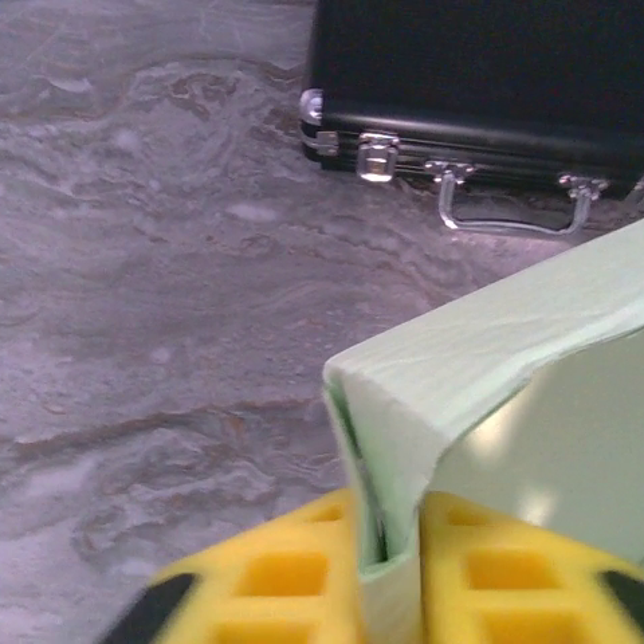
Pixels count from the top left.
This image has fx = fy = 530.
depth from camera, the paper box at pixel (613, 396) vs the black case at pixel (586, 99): closer
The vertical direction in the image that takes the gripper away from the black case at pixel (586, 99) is down.
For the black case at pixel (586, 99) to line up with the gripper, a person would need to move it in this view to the left.
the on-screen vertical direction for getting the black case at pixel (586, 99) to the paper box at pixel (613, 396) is down
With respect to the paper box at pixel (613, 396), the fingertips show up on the left side of the frame.
